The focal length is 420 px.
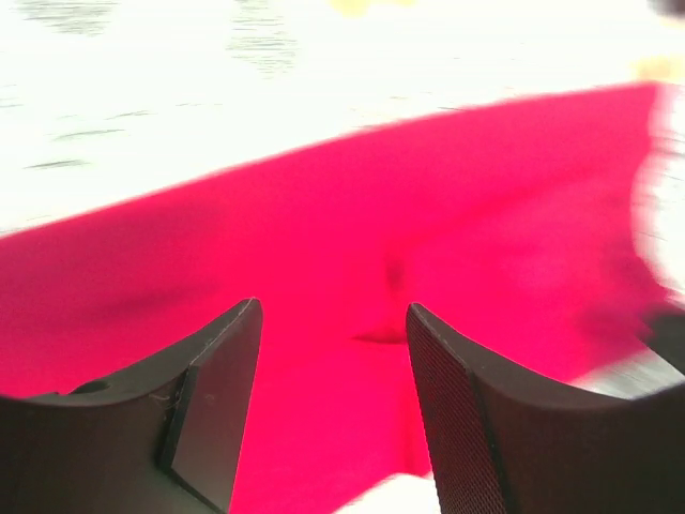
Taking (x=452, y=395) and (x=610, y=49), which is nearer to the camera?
(x=452, y=395)

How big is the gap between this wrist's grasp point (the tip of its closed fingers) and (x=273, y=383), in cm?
11.7

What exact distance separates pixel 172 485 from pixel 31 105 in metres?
0.207

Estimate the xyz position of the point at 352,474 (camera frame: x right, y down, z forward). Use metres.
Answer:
(0.012, 0.137, 0.268)

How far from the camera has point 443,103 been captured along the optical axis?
273mm

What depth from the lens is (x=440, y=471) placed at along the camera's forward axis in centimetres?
9.9

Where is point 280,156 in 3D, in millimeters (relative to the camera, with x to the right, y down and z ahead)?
(-30, -59, 239)

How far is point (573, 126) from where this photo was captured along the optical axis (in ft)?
1.015

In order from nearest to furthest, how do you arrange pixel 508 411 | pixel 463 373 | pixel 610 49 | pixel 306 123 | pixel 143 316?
pixel 508 411 < pixel 463 373 < pixel 143 316 < pixel 306 123 < pixel 610 49

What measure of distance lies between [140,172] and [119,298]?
0.066 metres

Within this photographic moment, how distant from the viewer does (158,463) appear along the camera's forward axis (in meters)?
0.067

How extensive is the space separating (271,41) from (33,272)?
0.569 ft

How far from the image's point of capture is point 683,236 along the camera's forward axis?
0.364 metres

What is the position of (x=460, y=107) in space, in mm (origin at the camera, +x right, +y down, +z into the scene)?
(84, -102, 278)

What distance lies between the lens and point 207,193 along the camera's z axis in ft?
0.744

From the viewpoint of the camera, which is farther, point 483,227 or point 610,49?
point 610,49

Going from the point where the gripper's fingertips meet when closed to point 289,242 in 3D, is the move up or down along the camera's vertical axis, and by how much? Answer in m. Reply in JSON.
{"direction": "up", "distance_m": 0.028}

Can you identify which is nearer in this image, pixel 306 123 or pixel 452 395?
pixel 452 395

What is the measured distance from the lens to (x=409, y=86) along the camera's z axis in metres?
0.264

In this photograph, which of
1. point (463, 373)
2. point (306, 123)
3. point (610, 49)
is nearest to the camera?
point (463, 373)

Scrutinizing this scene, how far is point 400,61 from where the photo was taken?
26.0cm

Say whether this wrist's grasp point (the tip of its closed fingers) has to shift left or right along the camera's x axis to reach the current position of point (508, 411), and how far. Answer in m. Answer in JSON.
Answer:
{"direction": "right", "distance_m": 0.027}

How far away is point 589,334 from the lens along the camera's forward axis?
329 mm

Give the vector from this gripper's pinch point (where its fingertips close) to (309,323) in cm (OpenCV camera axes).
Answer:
(-1.3, 1.9, 10.0)

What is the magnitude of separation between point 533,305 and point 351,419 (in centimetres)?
15.9

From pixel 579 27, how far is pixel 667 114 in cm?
11.4

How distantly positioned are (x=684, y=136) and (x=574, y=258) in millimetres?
156
